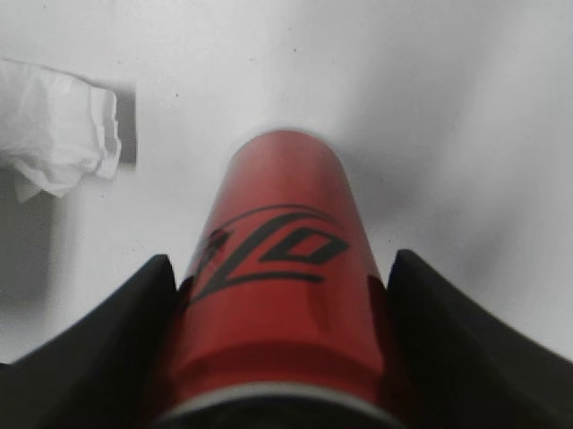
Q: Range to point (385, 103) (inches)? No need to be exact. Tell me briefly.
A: In this image, the depth of point (385, 103) is roughly 7 inches.
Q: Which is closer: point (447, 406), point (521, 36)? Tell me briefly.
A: In the comparison between point (447, 406) and point (521, 36), the closer to the camera is point (447, 406).
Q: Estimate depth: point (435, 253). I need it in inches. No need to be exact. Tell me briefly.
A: The distance between the lens and point (435, 253) is 9 inches.
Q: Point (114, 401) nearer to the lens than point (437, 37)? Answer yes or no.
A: Yes.
